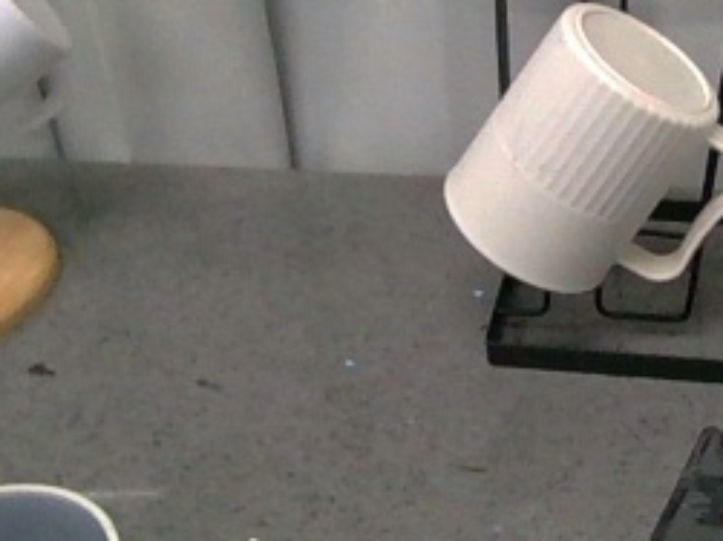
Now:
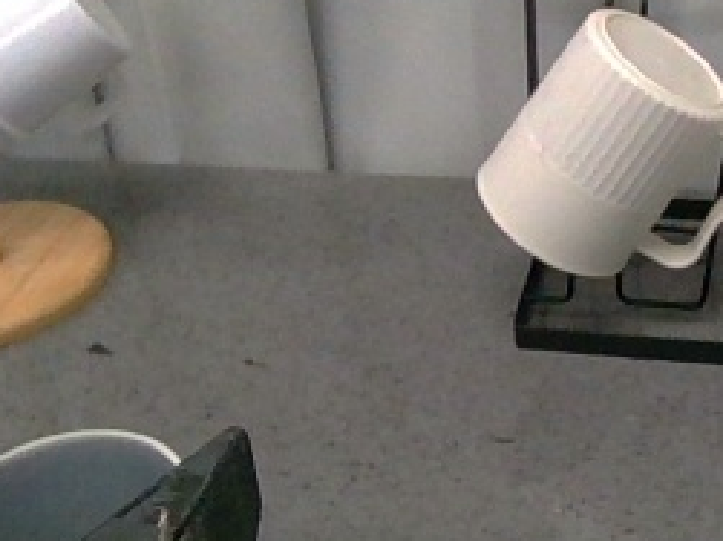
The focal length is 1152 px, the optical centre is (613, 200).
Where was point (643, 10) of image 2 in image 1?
[623, 3]
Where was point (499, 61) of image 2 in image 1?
[470, 54]
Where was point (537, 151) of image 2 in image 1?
[508, 159]
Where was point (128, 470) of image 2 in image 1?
[54, 532]
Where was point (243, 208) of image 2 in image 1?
[198, 211]
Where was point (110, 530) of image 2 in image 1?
on the gripper
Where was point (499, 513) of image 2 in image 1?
out of view
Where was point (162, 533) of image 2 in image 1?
on the gripper
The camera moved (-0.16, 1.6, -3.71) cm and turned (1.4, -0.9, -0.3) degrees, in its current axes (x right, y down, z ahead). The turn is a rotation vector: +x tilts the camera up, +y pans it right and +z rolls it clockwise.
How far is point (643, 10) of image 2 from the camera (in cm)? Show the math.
In image 1: (623, 3)
Lens distortion: small
With the camera's turn undone = (623, 3) rotated by (-1.4, 0.9, 0.3) degrees = (642, 32)
Parallax in y = 32 - 10 = 22 px
Pixels from centre = 32 - 200 = -168 px
Depth = (focal length * move down - pixels from centre * move ahead) / parallax = (1152 * 1.6 - (-168) * (-3.71)) / 22 = (1843.2 - 623.28) / 22 = 1219.92 / 22 = 55.5 cm
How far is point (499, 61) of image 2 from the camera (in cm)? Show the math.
In image 1: (470, 54)
Lens distortion: small
With the camera's turn undone = (470, 54) rotated by (-1.4, 0.9, 0.3) degrees = (489, 82)
Parallax in y = 82 - 61 = 21 px
Pixels from centre = 82 - 200 = -118 px
Depth = (focal length * move down - pixels from centre * move ahead) / parallax = (1152 * 1.6 - (-118) * (-3.71)) / 21 = (1843.2 - 437.78) / 21 = 1405.42 / 21 = 66.9 cm
